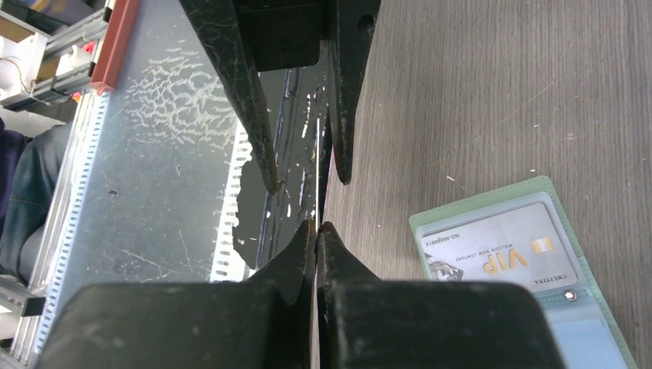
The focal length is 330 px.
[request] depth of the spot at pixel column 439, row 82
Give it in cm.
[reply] 29.3cm
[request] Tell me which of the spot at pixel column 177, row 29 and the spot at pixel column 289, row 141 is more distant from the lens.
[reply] the spot at pixel column 177, row 29
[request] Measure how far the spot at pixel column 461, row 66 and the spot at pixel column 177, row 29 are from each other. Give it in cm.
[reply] 45.2cm
